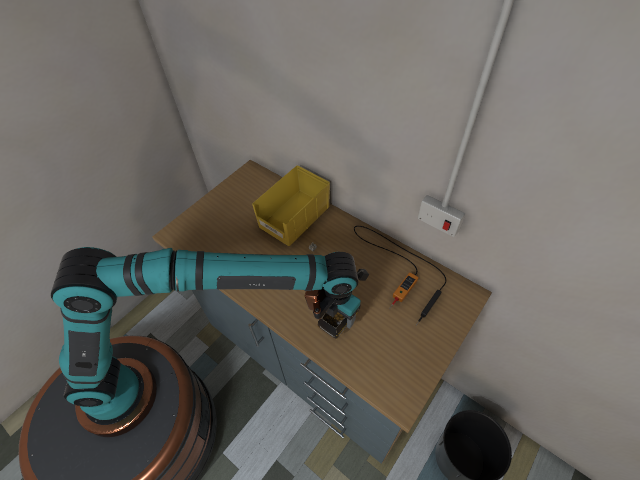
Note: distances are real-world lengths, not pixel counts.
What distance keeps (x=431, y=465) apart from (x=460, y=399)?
0.314m

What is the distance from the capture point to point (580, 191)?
852mm

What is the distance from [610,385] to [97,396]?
1531mm

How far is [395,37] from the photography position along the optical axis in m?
0.888

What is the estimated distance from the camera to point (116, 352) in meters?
1.542

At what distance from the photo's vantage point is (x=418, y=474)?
1.644 meters

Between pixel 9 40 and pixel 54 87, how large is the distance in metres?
0.177

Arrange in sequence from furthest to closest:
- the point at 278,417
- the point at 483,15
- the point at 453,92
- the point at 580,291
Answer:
the point at 278,417 > the point at 580,291 > the point at 453,92 > the point at 483,15

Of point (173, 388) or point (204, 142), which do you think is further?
point (204, 142)

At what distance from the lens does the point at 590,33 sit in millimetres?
663

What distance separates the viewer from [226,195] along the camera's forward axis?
1.529 m

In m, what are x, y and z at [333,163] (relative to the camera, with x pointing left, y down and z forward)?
(-0.044, -0.252, 1.324)

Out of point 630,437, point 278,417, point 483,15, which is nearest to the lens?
point 483,15

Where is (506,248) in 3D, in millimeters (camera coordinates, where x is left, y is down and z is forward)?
(-506, 23, 1090)

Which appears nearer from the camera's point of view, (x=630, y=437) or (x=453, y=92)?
(x=453, y=92)

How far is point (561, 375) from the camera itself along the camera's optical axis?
1299mm

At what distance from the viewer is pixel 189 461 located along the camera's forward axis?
147.7 cm

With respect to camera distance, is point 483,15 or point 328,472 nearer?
point 483,15

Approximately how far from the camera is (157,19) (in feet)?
4.658

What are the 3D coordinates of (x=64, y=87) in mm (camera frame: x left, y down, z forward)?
(866, -517, 1362)

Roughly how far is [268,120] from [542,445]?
5.631 feet

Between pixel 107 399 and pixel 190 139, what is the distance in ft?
3.819

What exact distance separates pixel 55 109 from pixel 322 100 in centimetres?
93.5
